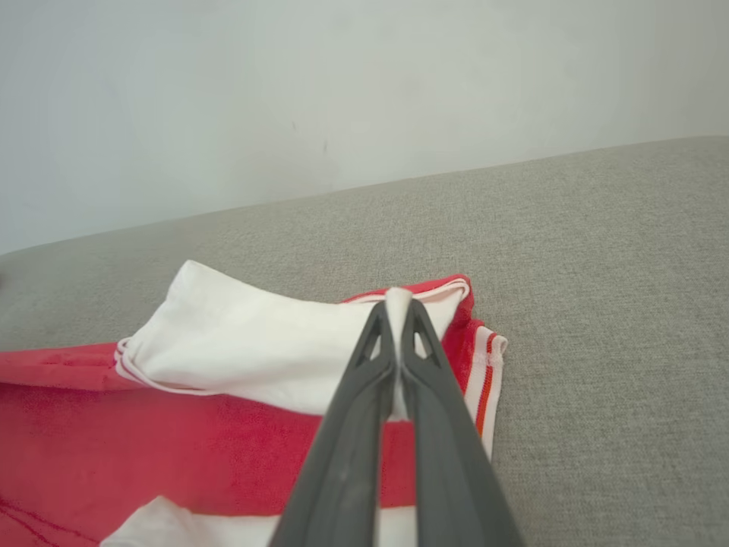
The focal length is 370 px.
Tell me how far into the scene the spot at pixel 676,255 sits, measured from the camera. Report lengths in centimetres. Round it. Around 19 centimetres.
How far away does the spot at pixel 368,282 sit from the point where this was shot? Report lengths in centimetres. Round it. Around 24 centimetres.
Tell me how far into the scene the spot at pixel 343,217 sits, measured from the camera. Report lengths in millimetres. Around 338 millimetres.
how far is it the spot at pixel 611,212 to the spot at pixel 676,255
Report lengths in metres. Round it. Around 0.06 metres.
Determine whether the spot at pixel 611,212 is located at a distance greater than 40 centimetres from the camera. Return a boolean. False
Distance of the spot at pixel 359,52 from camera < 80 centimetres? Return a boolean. True
